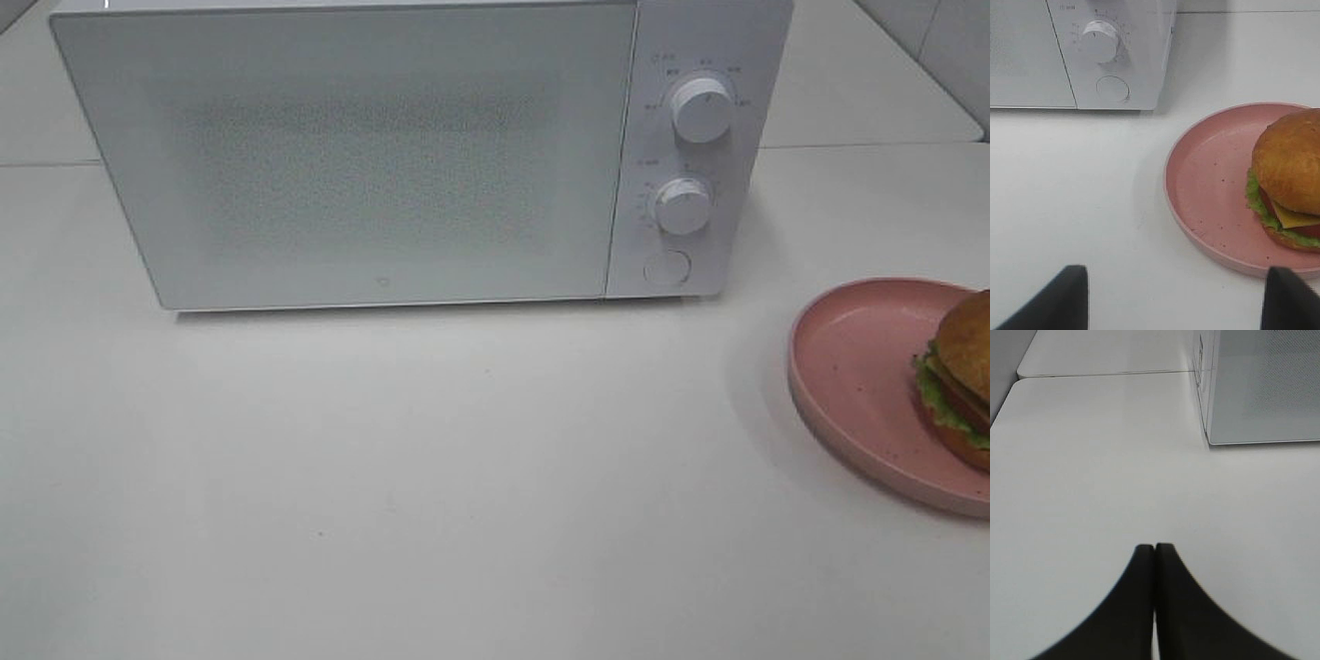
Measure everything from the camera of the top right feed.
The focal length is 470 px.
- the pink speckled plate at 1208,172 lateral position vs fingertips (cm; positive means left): -3.8
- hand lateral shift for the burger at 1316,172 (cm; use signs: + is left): -10.5
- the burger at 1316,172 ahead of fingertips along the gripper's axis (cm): 21.4
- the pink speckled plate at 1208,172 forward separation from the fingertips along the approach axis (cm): 33.3
